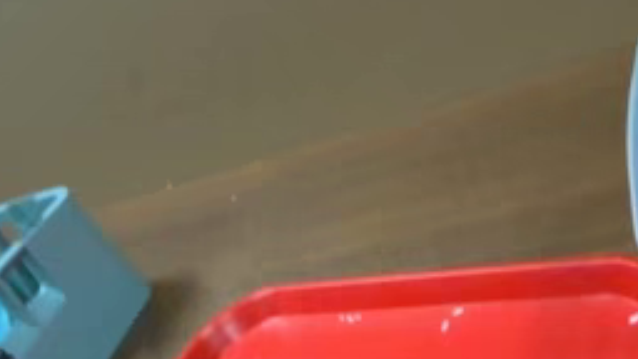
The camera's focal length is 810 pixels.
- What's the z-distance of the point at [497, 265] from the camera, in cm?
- ~45.4 cm.
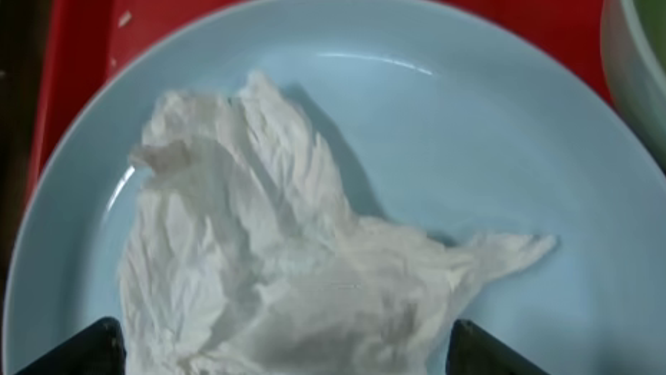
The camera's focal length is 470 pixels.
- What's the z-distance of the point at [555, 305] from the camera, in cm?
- ~12.5 cm.
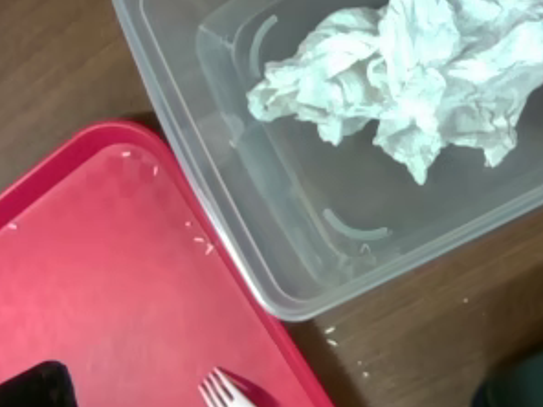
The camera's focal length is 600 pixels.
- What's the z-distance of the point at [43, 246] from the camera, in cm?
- ~41.8 cm.
